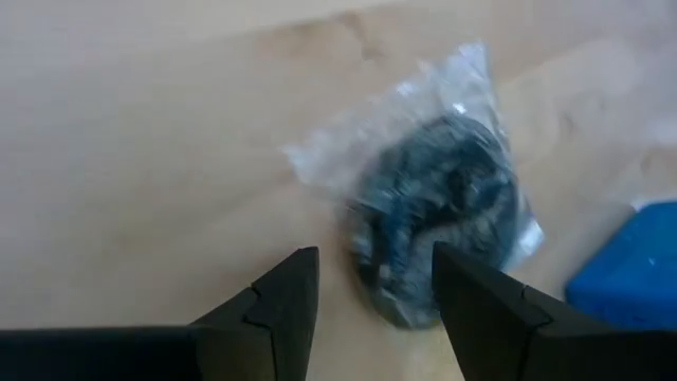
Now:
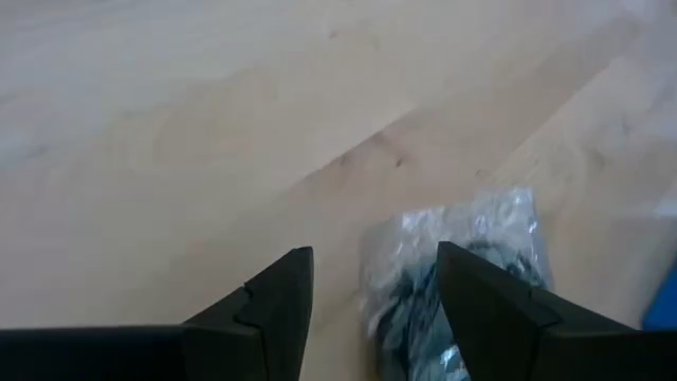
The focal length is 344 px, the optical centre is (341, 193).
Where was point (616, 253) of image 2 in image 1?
[562, 218]
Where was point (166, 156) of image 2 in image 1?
out of view
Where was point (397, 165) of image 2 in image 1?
[363, 56]
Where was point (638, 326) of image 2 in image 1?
[562, 290]
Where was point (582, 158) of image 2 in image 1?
[556, 117]
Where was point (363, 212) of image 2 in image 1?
[312, 94]
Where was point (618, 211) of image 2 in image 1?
[574, 179]
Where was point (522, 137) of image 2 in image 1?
[504, 74]
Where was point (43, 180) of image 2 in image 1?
out of view
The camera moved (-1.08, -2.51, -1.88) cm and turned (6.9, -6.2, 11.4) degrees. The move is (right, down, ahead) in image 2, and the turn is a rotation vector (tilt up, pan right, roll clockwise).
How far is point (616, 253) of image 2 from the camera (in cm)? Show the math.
Same point in image 1: (562, 218)
Lens distortion: small
Corrected for the turn = (562, 218) rotated by (-6.9, 6.2, -11.4) degrees = (626, 211)
Parallax in y = 211 - 253 = -42 px
Pixels from centre = 211 - 193 = 18 px
Depth = (focal length * move down - pixels from centre * move ahead) / parallax = (344 * (-2.51) - 18 * (-1.88)) / (-42) = (-863.44 - (-33.84)) / (-42) = -829.6 / (-42) = 19.8 cm
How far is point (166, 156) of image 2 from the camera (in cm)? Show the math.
Same point in image 1: out of view, so can't triangulate
Depth by eye: about 11.4 cm
